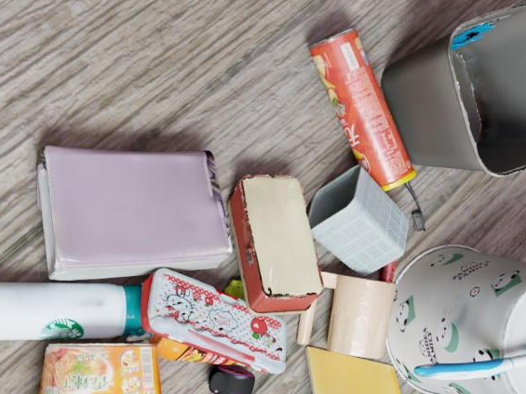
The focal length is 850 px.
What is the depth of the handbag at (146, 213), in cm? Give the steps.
Endpoints: (40, 211), (225, 211)
Physical span ≈ 21.4 cm
Apparent span = 225 - 40 = 185 px
Distance from the camera = focal length * physical span / apparent span = 850 * 21.4 / 185 = 98.3 cm
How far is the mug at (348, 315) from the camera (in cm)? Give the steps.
Endpoints: (299, 314), (387, 329)
Physical span ≈ 12.1 cm
Apparent span = sqrt((387 - 299)^2 + (329 - 314)^2) = 89 px
Distance from the camera = focal length * physical span / apparent span = 850 * 12.1 / 89 = 115.6 cm
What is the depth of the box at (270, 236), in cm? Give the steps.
Endpoints: (262, 175), (288, 313)
Physical span ≈ 17.4 cm
Apparent span = sqrt((288 - 262)^2 + (313 - 175)^2) = 140 px
Distance from the camera = focal length * physical span / apparent span = 850 * 17.4 / 140 = 105.6 cm
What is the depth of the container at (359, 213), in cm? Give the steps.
Endpoints: (323, 186), (392, 261)
Physical span ≈ 13.6 cm
Apparent span = sqrt((392 - 323)^2 + (261 - 186)^2) = 102 px
Distance from the camera = focal length * physical span / apparent span = 850 * 13.6 / 102 = 113.3 cm
